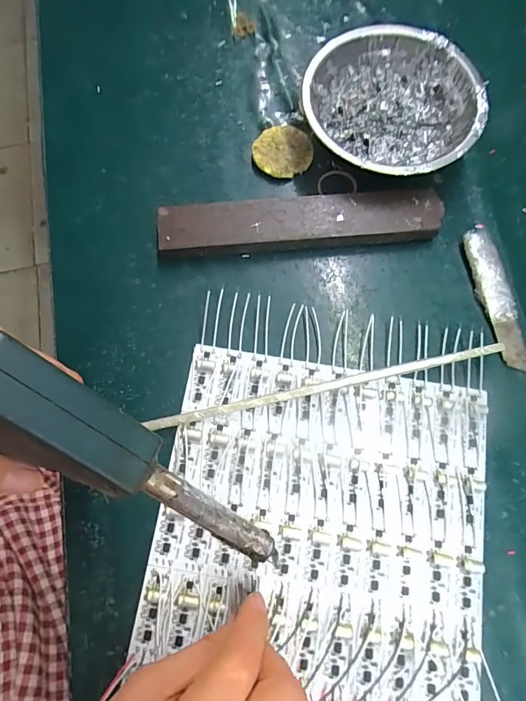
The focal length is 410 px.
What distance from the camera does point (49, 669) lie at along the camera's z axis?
0.283 m

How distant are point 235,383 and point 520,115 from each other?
31.2 cm

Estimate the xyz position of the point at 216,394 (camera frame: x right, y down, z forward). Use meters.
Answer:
(-0.031, 0.029, 0.274)

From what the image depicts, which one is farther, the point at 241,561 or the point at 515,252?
the point at 515,252

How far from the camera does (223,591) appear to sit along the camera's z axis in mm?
242

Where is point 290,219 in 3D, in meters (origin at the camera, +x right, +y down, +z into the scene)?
(0.019, -0.092, 0.290)

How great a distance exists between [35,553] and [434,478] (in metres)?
0.292

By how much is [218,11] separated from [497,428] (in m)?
0.385

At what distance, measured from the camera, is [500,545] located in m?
0.251

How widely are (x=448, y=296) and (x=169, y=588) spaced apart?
10.23 inches

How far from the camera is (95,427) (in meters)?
0.160

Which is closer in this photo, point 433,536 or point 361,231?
point 433,536

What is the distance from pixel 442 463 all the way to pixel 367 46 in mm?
300

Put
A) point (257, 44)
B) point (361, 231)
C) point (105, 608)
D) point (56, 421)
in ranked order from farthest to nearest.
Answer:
point (257, 44) > point (361, 231) > point (105, 608) > point (56, 421)

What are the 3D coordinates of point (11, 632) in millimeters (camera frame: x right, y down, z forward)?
(-168, 189, 277)

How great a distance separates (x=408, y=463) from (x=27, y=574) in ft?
0.927

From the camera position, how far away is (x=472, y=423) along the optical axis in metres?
0.268

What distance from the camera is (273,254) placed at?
11.81 inches

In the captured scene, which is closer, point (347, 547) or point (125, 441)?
point (125, 441)

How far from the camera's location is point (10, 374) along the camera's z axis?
0.480 feet

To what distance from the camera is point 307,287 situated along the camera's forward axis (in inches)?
11.49

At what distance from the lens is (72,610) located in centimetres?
24.2

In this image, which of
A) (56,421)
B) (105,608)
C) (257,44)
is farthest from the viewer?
(257,44)
